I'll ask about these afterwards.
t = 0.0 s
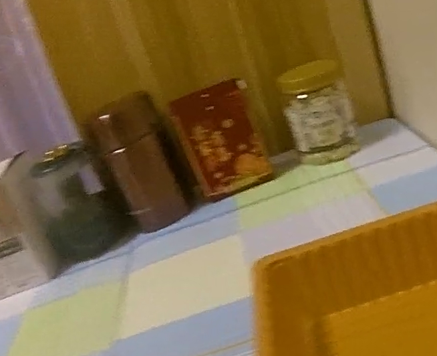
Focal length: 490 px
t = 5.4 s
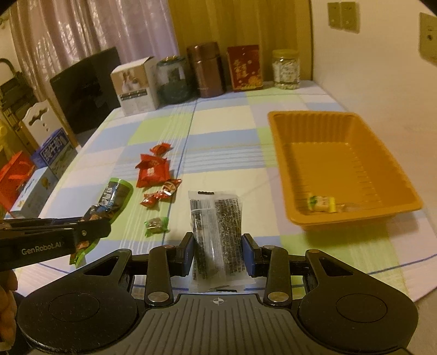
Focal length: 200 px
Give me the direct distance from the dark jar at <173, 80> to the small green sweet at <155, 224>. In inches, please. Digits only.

20.6

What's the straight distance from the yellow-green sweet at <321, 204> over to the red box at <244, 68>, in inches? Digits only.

20.9

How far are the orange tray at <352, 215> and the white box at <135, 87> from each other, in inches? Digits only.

27.5

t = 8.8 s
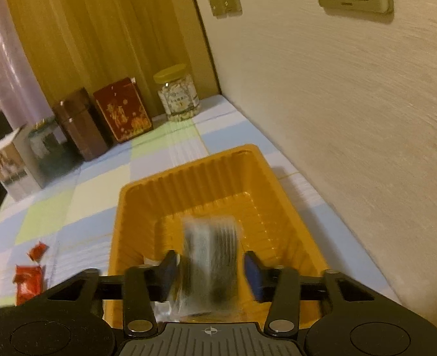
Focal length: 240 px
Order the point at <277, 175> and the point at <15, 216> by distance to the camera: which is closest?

point at <277, 175>

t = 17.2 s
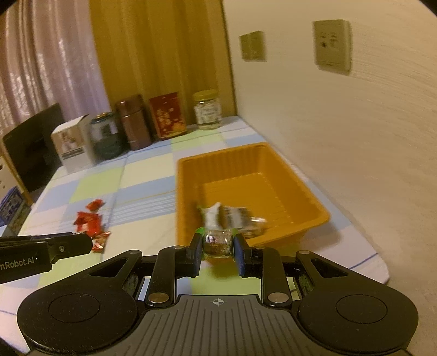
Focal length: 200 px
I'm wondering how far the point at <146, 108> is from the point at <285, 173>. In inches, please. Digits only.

23.3

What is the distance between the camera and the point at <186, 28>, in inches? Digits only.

23.2

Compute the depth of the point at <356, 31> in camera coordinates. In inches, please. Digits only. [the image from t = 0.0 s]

30.4

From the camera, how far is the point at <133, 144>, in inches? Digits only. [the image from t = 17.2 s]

27.7

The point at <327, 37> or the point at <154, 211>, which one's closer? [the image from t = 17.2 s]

point at <327, 37>

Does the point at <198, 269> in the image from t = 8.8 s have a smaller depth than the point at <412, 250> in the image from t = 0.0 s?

Yes

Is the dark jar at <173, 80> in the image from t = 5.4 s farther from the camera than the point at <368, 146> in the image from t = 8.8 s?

Yes

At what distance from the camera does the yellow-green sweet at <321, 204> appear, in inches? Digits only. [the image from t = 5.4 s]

10.9

